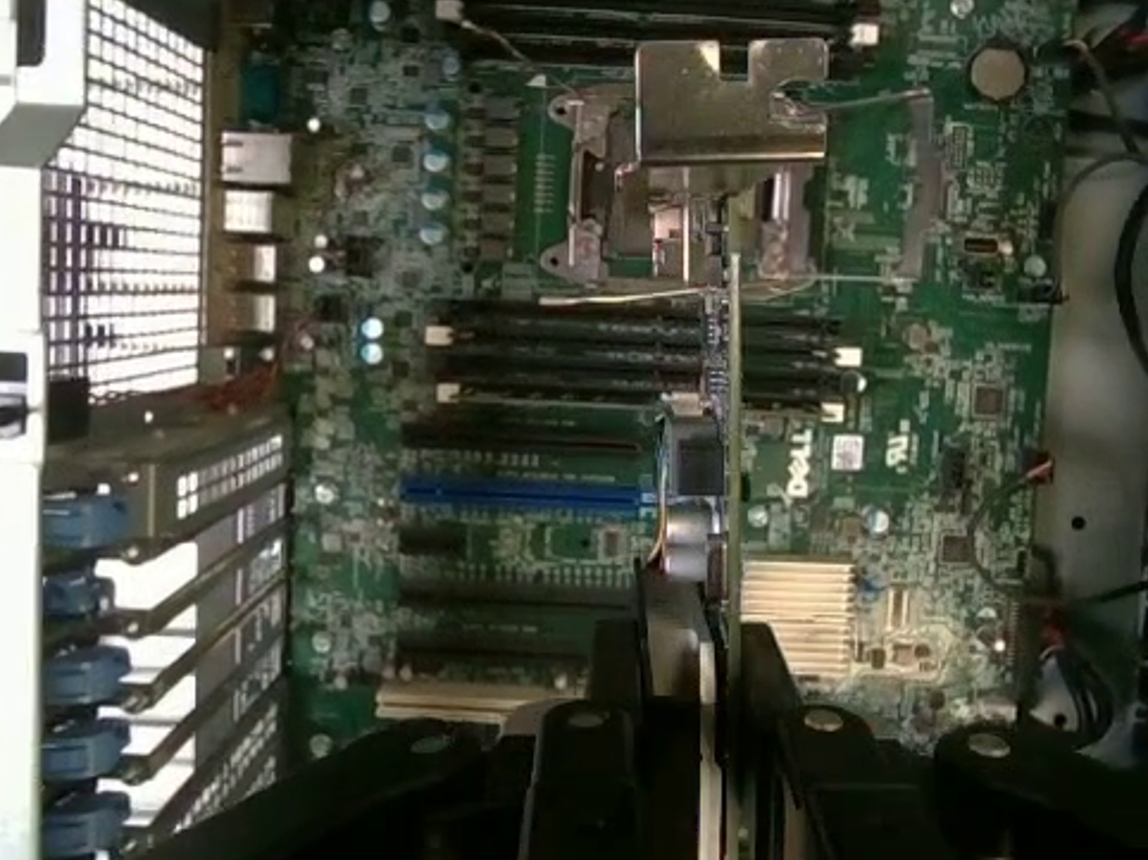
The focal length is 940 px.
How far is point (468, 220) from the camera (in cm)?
34.8
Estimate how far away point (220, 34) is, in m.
0.315
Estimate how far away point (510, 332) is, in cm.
34.8
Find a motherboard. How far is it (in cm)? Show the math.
Position in the image: (563, 136)
Endpoints: (284, 343), (1046, 343)
Apparent span = 1046 - 284 = 762 px
Actual span ≈ 28.6 cm
Depth = focal length × actual span / apparent span = 940 × 28.6 / 762 = 35.3 cm
